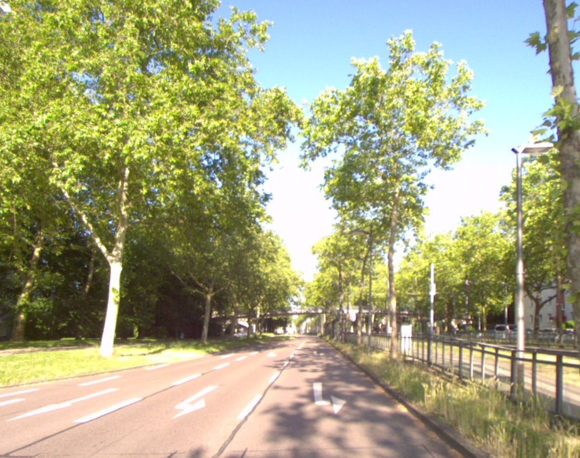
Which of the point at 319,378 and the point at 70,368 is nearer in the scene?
the point at 319,378

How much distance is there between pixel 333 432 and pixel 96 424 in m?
4.76

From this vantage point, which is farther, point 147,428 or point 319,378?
point 319,378

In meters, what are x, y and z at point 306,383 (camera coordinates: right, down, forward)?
(0.46, 4.75, 13.87)

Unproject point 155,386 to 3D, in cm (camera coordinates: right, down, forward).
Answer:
(-434, 495, 1415)

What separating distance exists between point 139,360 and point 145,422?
50.0 ft

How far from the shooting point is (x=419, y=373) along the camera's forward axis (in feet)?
37.5

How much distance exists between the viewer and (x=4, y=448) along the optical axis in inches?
266

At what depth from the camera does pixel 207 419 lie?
8.66 meters

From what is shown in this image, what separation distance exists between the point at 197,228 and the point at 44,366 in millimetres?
11148

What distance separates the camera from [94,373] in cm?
1761

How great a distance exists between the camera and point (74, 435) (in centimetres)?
757

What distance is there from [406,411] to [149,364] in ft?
54.6

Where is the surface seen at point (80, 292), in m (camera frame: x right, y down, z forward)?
(-17.39, 5.27, 38.43)

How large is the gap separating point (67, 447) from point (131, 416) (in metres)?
2.46

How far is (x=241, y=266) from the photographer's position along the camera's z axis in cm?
4124

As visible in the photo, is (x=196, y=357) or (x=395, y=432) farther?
(x=196, y=357)

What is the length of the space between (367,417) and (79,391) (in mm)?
9499

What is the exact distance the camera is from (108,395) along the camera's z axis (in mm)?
12257

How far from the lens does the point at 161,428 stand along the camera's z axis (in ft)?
26.0

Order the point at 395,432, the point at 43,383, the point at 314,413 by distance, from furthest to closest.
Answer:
the point at 43,383
the point at 314,413
the point at 395,432

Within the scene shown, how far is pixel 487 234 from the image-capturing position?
133 feet

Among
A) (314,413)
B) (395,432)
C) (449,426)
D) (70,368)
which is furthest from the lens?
(70,368)
